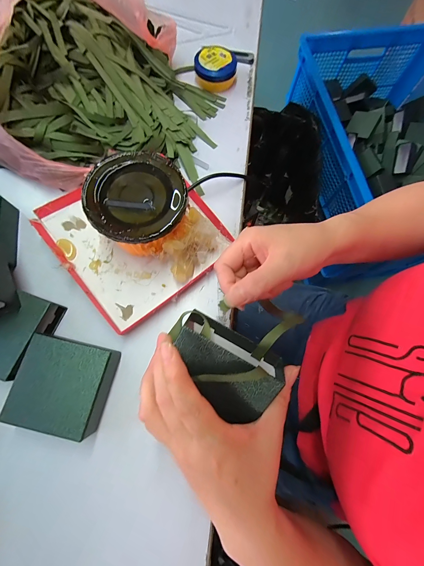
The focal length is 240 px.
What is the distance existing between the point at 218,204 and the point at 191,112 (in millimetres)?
181

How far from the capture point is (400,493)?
16.3 cm

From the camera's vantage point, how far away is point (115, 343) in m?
0.31

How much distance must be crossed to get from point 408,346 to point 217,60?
501 millimetres

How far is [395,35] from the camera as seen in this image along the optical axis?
872mm

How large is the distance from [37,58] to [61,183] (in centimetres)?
22.7

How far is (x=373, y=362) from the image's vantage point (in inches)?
8.71

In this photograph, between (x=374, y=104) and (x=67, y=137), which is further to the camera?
(x=374, y=104)

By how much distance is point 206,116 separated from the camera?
418mm

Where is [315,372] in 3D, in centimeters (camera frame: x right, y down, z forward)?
(15.2, 13.2, 35.9)

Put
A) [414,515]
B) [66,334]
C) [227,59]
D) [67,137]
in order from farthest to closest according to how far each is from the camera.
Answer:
[227,59], [67,137], [66,334], [414,515]

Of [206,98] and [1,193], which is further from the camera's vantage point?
[206,98]

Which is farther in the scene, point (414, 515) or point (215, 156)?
point (215, 156)

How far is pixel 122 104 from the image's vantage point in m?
0.39

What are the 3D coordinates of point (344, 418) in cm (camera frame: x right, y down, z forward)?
(12.3, 12.6, 22.6)

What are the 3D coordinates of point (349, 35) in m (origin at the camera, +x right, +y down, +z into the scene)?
(0.478, -0.858, 0.845)

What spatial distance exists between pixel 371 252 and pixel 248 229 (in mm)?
164

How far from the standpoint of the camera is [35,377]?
0.26m

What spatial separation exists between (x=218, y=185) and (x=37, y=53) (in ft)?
1.18

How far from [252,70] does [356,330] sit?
0.49 metres

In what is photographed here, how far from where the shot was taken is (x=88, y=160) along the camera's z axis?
0.36 metres

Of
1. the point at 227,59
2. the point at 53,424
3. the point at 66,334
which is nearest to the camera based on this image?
the point at 53,424

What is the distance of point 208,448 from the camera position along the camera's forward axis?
6.75 inches
